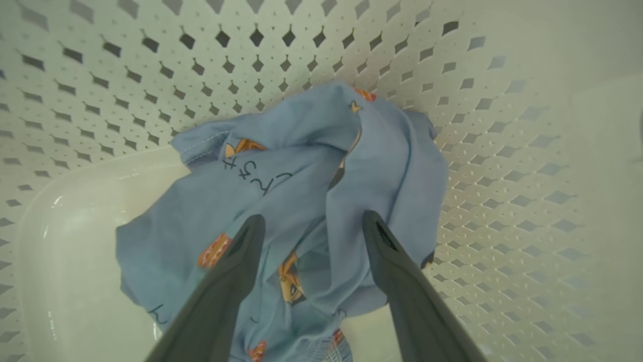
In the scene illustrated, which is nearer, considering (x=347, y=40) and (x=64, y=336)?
(x=347, y=40)

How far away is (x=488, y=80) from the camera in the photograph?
107 millimetres

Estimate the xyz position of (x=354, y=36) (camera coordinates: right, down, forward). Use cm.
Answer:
(1.6, -6.1, 10.7)

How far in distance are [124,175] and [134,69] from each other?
8.1cm

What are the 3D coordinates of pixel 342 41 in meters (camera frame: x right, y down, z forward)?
(0.011, -0.060, 0.110)

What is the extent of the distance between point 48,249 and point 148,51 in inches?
5.57

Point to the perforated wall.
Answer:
(502,175)

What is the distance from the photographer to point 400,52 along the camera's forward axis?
11.3 cm

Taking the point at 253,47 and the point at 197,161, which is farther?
the point at 197,161

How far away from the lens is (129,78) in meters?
0.108

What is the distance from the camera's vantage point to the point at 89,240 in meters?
0.150

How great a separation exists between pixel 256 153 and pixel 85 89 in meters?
0.079

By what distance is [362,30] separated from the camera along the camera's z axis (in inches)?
4.11

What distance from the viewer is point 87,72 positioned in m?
0.098

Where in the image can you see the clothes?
(282, 191)

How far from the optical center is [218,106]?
0.138m

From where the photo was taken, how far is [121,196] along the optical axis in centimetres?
15.5

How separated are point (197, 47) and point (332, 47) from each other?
0.058m
